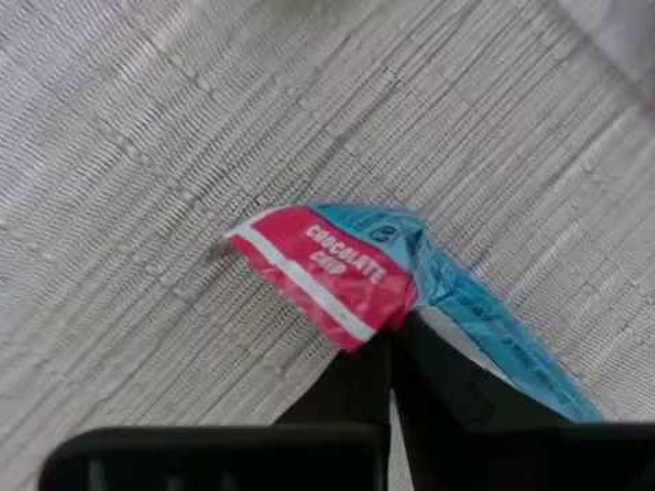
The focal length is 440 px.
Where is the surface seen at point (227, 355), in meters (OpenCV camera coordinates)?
(-0.025, 0.027, 0.111)

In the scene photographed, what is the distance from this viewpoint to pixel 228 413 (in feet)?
0.371

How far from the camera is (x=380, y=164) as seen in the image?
0.110 meters

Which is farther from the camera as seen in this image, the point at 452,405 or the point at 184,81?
the point at 184,81

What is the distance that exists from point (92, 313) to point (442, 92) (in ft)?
0.330

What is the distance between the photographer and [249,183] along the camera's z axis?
0.350 ft

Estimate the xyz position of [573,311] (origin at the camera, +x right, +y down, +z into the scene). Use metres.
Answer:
(0.070, 0.019, 0.122)

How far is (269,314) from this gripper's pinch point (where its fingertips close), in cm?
2.9

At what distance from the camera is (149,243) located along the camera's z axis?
4.16 inches

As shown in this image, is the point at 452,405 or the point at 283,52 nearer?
the point at 452,405

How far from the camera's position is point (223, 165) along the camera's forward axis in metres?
0.106

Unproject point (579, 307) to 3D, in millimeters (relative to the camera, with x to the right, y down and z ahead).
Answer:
(71, 18, 122)

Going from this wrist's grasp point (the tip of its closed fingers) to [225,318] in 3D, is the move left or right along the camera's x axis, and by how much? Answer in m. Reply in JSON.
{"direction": "left", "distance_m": 0.039}

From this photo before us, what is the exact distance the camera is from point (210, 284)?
109 mm

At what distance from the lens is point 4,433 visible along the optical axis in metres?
0.107

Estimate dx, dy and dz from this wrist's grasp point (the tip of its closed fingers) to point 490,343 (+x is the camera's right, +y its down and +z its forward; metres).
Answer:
(0.027, 0.005, 0.002)

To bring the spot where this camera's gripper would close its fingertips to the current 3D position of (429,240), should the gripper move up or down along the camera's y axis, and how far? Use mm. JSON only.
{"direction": "up", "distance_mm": 21}

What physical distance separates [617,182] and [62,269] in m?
0.144

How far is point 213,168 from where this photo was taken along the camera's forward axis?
0.105 m

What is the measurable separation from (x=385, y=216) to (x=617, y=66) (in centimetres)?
7.6

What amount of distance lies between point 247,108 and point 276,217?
2.7cm

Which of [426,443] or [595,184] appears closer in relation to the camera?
[426,443]

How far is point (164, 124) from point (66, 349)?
0.058 metres

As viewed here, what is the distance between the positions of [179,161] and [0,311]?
0.054m

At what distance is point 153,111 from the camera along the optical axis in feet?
0.336
